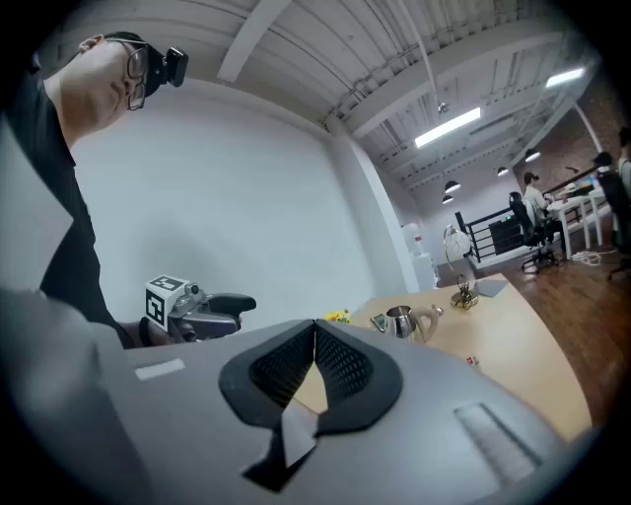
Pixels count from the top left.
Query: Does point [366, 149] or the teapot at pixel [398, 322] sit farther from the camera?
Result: Point [366, 149].
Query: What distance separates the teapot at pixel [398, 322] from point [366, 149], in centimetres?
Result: About 311cm.
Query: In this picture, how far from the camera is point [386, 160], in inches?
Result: About 119in.
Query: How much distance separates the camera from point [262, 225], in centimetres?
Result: About 77cm.
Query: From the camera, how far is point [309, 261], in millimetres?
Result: About 915mm.
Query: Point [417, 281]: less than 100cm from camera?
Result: No.
